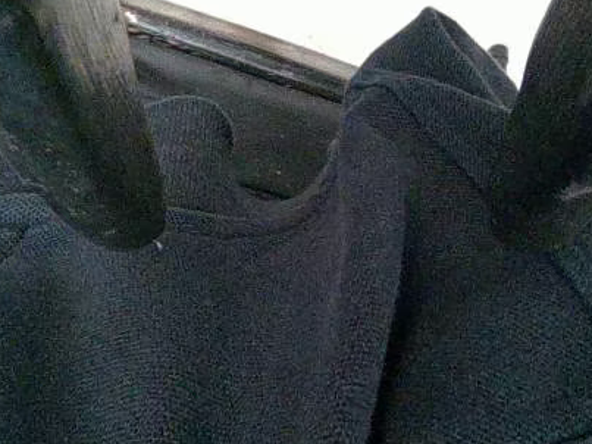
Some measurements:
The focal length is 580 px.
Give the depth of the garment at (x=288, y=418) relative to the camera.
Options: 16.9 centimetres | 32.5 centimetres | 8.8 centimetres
8.8 centimetres
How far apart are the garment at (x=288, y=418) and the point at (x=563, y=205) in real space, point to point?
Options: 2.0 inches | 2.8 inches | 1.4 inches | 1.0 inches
2.0 inches
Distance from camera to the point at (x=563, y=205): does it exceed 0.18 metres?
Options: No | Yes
No
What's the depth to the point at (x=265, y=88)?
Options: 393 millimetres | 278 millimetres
278 millimetres
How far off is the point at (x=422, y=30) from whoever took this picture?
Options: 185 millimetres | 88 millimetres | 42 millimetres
185 millimetres
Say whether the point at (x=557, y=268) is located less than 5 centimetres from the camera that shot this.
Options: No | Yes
No
